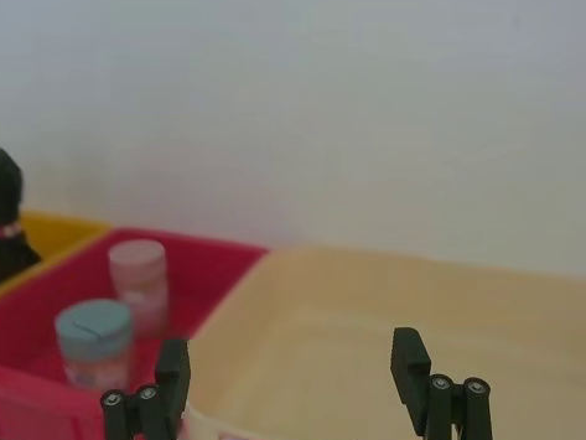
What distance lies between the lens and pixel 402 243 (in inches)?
17.86

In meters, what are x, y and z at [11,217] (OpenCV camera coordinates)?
(-0.263, -0.002, 0.442)

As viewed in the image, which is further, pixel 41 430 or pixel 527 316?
pixel 527 316

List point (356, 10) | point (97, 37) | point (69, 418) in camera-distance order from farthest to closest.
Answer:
1. point (97, 37)
2. point (356, 10)
3. point (69, 418)

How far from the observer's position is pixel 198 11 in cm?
43.1

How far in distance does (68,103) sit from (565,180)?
0.469 m

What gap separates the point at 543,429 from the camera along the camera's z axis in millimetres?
357

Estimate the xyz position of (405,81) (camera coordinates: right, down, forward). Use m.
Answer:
(0.091, -0.112, 0.403)

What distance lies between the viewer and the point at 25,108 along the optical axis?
516mm

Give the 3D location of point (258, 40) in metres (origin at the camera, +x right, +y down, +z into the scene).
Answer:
(-0.030, -0.155, 0.425)

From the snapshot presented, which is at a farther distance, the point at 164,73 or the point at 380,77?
the point at 164,73

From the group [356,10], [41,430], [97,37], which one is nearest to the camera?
[41,430]

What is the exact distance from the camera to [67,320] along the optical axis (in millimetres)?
319

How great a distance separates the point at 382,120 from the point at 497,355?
229mm

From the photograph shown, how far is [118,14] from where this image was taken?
45.3 cm

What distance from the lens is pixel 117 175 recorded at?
1.678ft

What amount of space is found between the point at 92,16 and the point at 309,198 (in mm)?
270

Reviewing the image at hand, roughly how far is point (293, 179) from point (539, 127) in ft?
0.681

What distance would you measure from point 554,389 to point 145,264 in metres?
0.352

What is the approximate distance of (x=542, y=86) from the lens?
1.222ft

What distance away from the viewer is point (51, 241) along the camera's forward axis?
0.531 meters

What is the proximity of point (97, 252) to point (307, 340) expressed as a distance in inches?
8.76

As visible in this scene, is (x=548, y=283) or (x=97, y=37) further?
(x=97, y=37)
